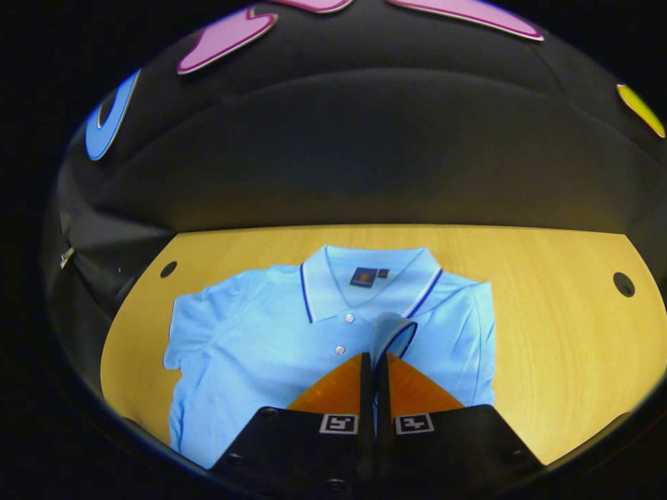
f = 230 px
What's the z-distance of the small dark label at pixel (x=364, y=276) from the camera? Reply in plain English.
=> Roughly 273 millimetres from the viewpoint.
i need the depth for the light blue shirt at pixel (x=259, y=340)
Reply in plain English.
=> About 224 millimetres.
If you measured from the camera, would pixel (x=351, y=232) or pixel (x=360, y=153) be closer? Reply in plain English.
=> Should be pixel (x=360, y=153).
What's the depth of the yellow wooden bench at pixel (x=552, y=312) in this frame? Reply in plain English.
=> Approximately 145 millimetres.
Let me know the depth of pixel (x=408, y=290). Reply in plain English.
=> Roughly 230 millimetres from the viewpoint.
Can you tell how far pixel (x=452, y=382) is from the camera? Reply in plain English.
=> Estimated at 134 millimetres.
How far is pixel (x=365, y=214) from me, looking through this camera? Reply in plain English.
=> About 313 millimetres from the camera.
